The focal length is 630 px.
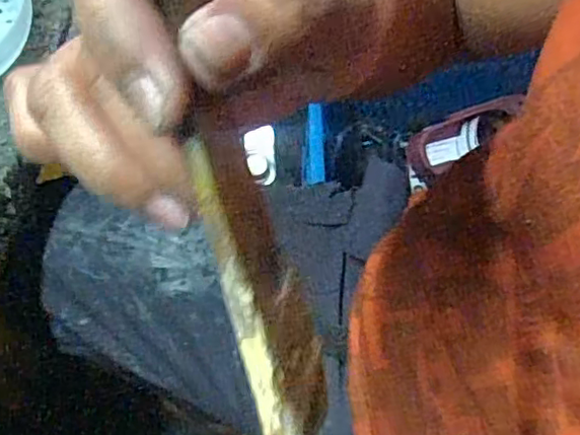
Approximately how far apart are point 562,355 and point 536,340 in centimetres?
1.5

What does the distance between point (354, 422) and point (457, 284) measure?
0.411 feet

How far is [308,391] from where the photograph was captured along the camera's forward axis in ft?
0.457

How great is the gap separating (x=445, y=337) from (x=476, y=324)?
0.063 feet

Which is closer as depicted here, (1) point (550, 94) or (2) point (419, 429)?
(1) point (550, 94)

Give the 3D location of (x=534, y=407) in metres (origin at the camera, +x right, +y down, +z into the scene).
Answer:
(0.105, 0.081, 0.296)

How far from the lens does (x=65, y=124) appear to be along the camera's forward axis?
0.147 meters

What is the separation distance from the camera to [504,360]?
1.033 ft

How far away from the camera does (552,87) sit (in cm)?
29.1

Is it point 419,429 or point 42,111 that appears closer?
point 42,111

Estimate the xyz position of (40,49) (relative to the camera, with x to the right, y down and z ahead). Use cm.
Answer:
(-21.7, -14.6, 51.4)

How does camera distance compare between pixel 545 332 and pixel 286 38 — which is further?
pixel 545 332

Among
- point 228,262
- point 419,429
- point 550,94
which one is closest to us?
point 228,262

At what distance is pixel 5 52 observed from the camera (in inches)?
18.55

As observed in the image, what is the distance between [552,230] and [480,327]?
0.220 ft

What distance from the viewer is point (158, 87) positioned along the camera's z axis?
11.9cm

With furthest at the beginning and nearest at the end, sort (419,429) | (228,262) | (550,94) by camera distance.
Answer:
(419,429)
(550,94)
(228,262)

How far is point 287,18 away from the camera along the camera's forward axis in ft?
0.448

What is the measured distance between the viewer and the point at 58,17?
53.3 centimetres

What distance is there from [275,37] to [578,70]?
0.624ft

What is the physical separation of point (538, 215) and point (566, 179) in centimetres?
2.7

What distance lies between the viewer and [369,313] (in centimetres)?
40.7

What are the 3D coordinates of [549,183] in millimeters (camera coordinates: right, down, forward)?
(112, -16, 289)
